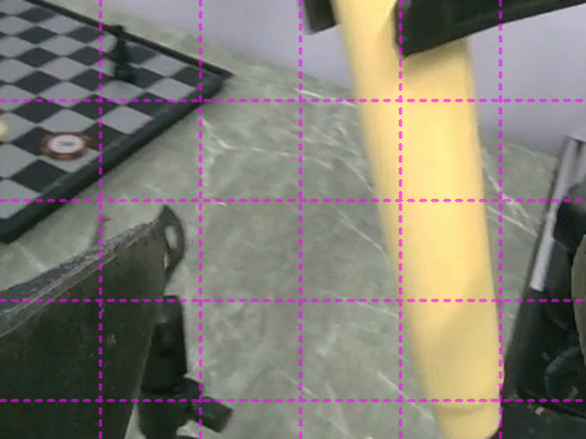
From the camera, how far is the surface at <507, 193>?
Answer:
69.8 cm
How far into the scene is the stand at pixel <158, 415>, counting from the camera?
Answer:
32.6 cm
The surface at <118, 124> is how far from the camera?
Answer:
69.1 cm
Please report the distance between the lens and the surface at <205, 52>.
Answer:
85.1 cm
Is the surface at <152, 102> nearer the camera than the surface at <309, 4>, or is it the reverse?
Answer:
the surface at <309, 4>
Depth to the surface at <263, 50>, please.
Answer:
89.1 cm
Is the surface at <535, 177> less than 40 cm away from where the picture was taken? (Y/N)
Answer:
N
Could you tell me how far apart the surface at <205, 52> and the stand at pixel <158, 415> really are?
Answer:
60.2 cm
